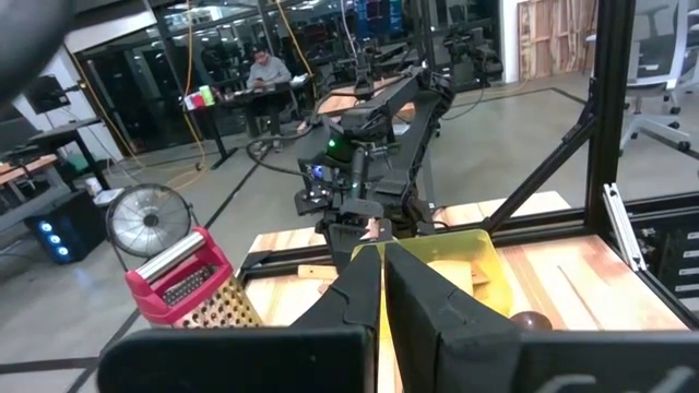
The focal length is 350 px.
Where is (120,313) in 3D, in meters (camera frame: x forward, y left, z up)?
(2.237, 1.473, -0.726)

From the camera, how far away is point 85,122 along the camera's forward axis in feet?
12.493

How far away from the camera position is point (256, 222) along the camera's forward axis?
2928mm

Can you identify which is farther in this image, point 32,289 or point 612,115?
point 32,289

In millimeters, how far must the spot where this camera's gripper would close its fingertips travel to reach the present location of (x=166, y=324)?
409

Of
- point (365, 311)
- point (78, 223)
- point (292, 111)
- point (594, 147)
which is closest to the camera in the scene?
point (365, 311)

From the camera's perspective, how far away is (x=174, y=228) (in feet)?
9.001

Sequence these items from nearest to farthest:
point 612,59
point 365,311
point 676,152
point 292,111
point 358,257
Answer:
1. point 365,311
2. point 358,257
3. point 612,59
4. point 676,152
5. point 292,111

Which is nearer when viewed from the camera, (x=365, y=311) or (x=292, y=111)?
(x=365, y=311)

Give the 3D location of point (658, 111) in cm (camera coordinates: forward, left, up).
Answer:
(299.4, -261.9, 75.4)

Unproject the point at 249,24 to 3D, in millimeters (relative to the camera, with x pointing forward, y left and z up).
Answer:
(4383, 1272, 2186)

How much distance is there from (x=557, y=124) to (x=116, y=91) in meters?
5.379

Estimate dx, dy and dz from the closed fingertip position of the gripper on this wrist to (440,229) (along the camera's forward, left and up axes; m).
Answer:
(0.657, -0.182, -0.045)

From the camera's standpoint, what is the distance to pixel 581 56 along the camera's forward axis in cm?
463.4

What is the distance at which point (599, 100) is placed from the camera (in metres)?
0.561

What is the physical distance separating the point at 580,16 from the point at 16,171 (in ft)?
20.368

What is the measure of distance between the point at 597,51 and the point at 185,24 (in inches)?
196.02

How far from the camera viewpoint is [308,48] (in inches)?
174.64

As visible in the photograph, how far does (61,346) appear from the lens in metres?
2.077

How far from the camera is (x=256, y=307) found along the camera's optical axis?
0.709 meters

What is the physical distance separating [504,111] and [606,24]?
12.660 feet

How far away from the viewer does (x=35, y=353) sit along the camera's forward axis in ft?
6.810

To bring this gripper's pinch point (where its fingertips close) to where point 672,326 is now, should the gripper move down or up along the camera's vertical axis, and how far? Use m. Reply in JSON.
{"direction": "down", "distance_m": 0.154}

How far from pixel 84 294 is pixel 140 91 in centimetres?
318.7

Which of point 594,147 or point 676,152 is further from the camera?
point 676,152

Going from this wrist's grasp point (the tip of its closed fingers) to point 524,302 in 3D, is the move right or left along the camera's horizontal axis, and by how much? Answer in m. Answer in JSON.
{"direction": "right", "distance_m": 0.270}

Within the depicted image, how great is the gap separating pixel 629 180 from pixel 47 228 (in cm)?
449.1
